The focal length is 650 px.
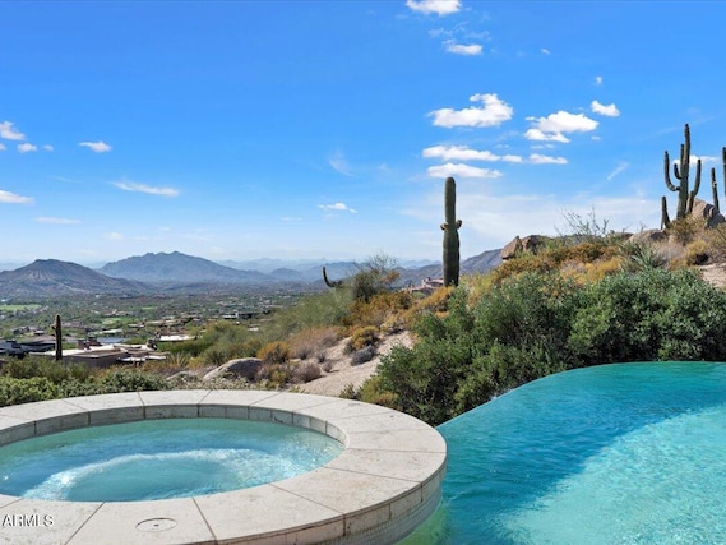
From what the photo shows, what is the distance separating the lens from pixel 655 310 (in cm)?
1015

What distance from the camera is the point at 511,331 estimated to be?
10.0 metres

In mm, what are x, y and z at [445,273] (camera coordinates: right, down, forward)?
(2346, 38, 18444)

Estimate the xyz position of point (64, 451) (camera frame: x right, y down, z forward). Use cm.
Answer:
(-268, 161, 590)

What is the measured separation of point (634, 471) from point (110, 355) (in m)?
16.9

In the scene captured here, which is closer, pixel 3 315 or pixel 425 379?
pixel 425 379

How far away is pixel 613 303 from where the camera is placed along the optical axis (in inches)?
396

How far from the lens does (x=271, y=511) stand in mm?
3799

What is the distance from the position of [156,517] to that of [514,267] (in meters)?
14.3

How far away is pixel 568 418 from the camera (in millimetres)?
6840

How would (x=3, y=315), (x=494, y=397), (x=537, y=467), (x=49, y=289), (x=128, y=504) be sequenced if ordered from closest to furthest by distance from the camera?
(x=128, y=504) → (x=537, y=467) → (x=494, y=397) → (x=3, y=315) → (x=49, y=289)

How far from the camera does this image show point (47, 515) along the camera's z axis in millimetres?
3797

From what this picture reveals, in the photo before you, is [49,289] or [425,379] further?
[49,289]

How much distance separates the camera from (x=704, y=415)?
6.77 metres

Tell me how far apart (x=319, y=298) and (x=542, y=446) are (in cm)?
1491

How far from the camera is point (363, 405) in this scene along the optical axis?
6.68m

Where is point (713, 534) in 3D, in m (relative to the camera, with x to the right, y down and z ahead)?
(2.29, 1.71, 4.25)

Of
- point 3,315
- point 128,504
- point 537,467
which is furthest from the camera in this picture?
point 3,315

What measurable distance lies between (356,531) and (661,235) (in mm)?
17552

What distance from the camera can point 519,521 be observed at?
453 centimetres

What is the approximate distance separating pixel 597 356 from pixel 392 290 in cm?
1105

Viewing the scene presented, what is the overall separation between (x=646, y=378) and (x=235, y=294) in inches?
2640

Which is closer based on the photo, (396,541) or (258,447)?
(396,541)
